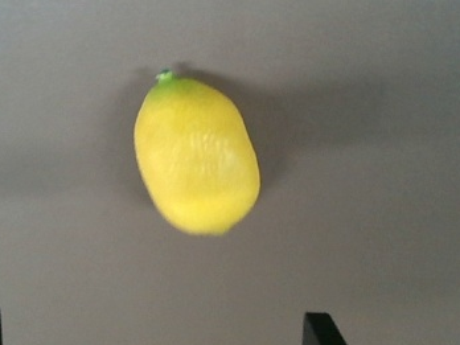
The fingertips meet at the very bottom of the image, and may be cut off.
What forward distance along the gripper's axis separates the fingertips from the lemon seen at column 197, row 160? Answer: 9.5 cm
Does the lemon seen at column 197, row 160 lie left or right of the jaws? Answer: right
